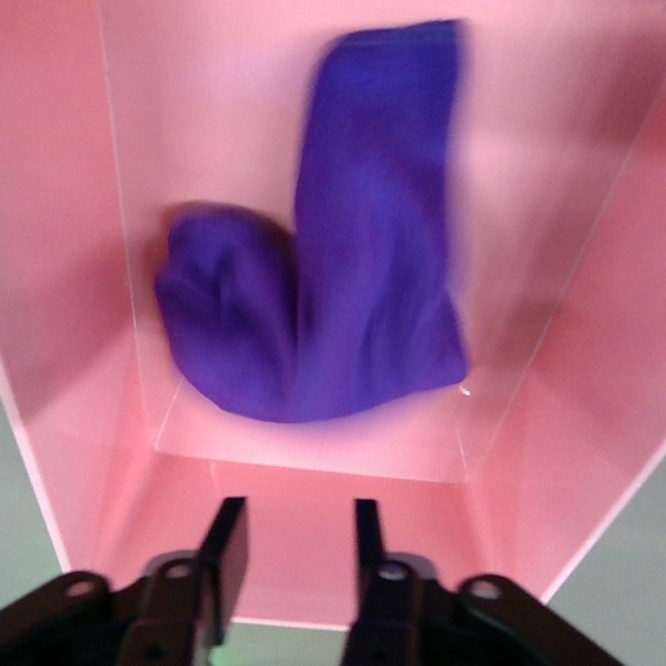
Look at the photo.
[request] From fingertips to the purple cloth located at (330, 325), what's the distance? No need to be exact.
[reply] 4 inches
[request] Is it a move to the right to line the TCP up with the pink bin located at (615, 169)?
[reply] yes
[request] Tell me whether the jaws would still fall short of the pink bin once pushed 1.6 inches along their axis.
[reply] yes
[request] Should the arm shift up or down, in the image from its camera, to be aimed at the pink bin?
[reply] up
